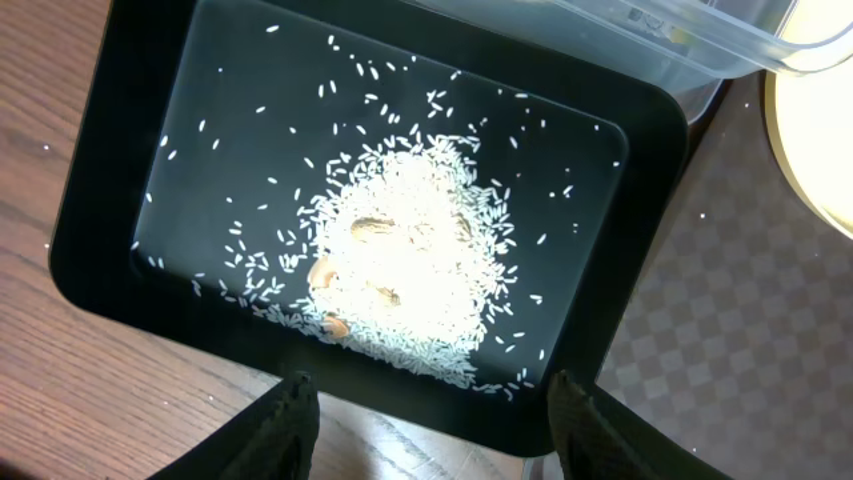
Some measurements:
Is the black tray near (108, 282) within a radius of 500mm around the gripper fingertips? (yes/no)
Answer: yes
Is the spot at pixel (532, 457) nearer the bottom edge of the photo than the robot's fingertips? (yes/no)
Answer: yes
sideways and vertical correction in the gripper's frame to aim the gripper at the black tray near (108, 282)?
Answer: left by 172mm, down by 49mm
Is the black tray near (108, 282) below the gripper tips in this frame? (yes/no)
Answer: no
